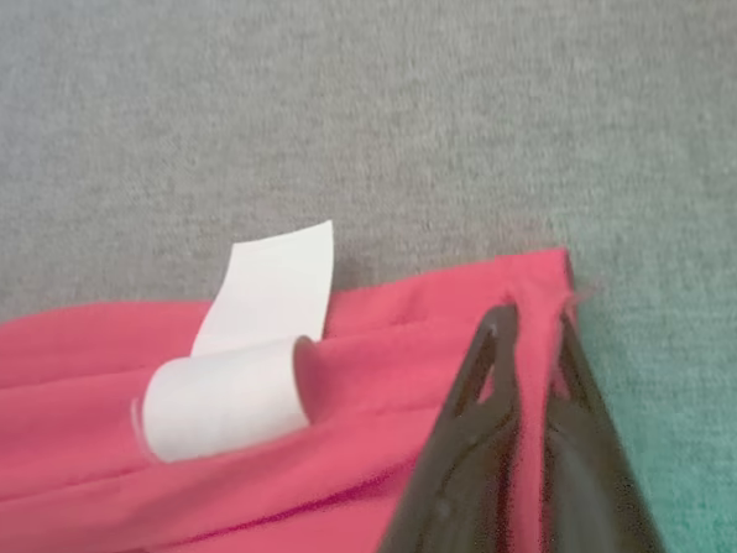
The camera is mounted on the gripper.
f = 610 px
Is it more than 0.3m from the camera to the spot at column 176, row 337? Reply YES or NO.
NO
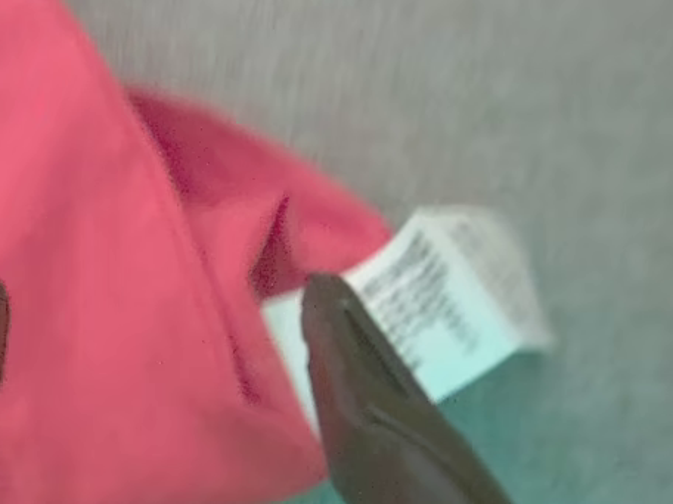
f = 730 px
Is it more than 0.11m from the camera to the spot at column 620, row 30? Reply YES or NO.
YES
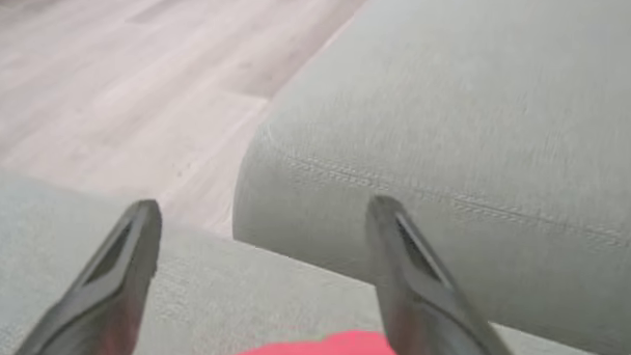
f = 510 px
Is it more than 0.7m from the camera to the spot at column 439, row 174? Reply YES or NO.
NO
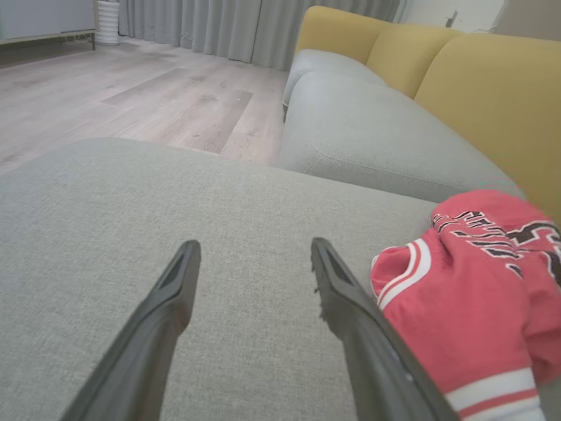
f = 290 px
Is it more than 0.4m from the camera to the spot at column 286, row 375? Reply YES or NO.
NO
